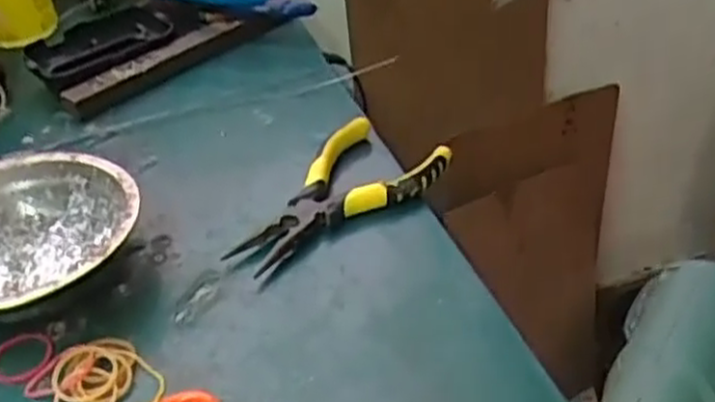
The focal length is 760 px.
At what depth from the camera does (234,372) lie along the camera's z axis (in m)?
0.377

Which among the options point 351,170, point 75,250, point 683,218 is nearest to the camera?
point 75,250

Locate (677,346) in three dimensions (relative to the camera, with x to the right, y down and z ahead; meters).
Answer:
(0.091, 0.041, 0.208)

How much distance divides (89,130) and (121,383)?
23.0cm

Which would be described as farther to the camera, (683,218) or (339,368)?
(683,218)

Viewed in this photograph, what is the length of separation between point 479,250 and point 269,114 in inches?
19.72

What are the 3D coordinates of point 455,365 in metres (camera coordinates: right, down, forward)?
(0.049, 0.082, 0.373)

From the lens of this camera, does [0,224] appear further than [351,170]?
No

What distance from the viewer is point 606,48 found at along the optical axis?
33.36 inches

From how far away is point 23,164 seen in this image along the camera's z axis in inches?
18.11

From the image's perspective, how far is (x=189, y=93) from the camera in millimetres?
552

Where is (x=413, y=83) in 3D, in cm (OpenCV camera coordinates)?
(6.1, -12.5, 82.0)

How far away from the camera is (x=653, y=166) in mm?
1034

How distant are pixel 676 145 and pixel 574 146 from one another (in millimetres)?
207

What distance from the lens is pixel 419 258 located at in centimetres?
43.3

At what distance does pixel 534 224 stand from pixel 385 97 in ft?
0.911

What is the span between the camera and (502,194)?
0.912 meters

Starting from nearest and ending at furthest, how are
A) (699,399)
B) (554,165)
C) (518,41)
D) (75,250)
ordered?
(699,399) → (75,250) → (518,41) → (554,165)

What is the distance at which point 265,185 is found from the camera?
1.590 feet

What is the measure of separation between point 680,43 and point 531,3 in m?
0.252

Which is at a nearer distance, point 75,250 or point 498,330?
point 498,330

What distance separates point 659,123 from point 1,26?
2.508 ft

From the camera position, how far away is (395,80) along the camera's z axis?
808 mm
